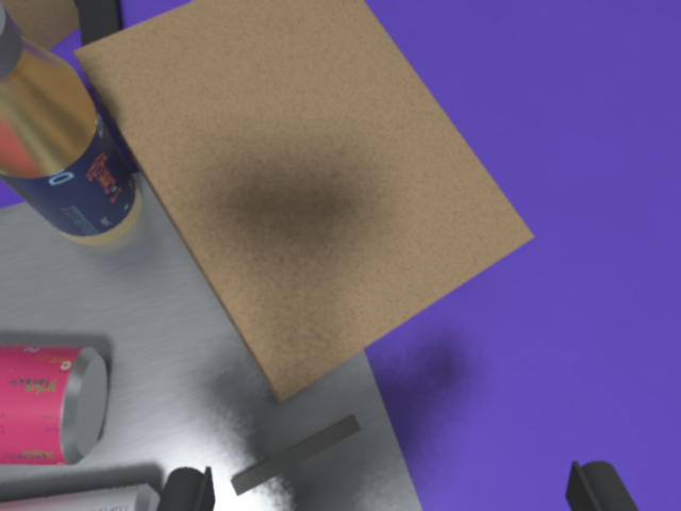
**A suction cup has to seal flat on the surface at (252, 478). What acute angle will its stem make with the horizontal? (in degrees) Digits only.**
90

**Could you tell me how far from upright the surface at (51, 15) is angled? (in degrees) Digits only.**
0

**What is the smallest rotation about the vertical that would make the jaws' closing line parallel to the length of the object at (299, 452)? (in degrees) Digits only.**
26

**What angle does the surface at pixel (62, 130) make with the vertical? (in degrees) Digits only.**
21

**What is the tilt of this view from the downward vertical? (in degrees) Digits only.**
18

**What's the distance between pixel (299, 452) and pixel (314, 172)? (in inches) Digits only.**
6

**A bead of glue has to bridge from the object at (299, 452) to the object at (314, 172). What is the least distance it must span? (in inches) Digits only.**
1

